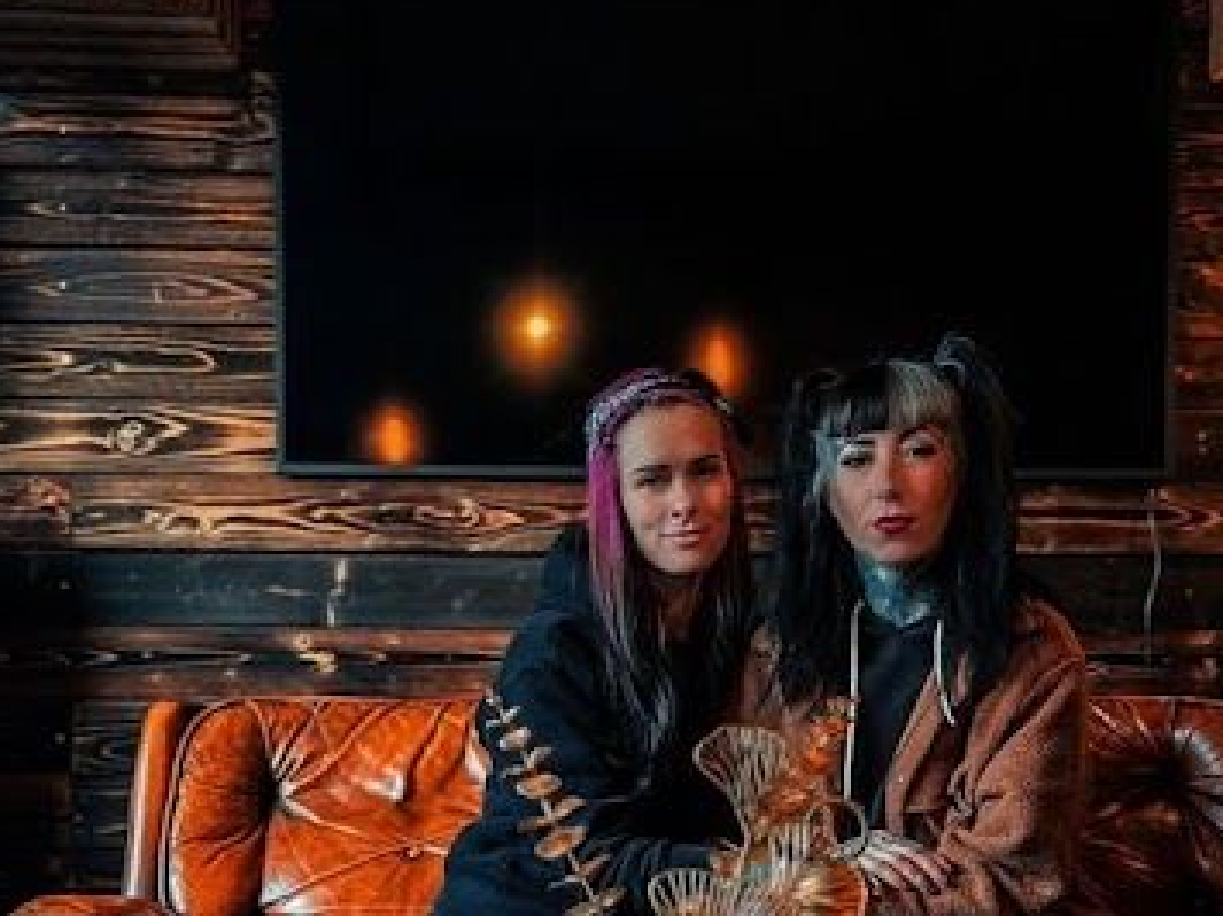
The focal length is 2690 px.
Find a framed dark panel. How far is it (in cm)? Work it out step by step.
Location: (711, 194)
Endpoints: (280, 208), (1166, 173)
Size in the image = sqrt((1166 - 280)^2 + (208 - 173)^2) = 887 px
Actual size: about 126.7 cm
Depth = focal length * actual size / size in the image = 2690 * 126.7 / 887 = 384.2 cm
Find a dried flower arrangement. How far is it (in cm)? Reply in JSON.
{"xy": [742, 893], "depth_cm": 181.2}
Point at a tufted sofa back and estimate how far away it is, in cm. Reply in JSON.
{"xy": [408, 783], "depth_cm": 352.8}
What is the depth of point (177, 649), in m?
3.902
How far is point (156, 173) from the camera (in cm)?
385.5
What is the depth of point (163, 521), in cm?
388.3
